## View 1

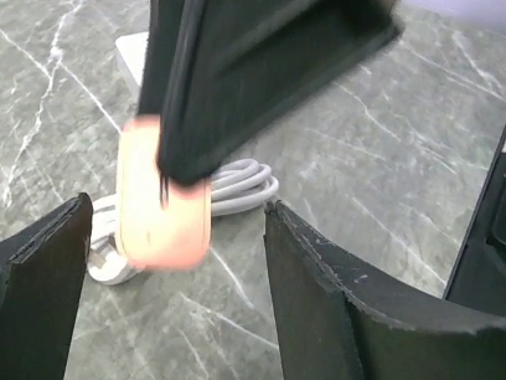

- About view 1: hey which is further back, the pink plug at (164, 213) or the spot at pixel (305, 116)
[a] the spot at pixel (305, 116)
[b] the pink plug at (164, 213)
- [a] the spot at pixel (305, 116)
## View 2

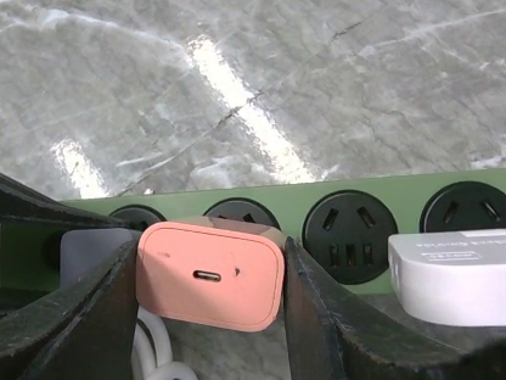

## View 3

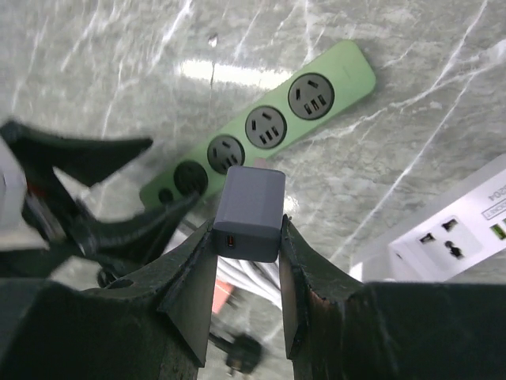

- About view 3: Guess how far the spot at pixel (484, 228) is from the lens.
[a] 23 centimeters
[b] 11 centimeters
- [a] 23 centimeters
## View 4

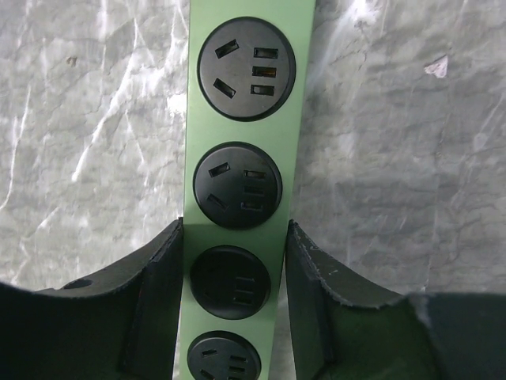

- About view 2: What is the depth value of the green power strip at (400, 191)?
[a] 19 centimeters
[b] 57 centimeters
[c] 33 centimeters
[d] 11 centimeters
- [a] 19 centimeters
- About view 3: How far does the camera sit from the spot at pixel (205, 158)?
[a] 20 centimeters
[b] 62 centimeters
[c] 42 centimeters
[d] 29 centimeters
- [d] 29 centimeters
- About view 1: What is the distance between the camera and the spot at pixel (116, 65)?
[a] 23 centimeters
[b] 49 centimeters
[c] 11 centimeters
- [b] 49 centimeters
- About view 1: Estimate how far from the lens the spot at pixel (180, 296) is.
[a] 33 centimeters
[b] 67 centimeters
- [a] 33 centimeters
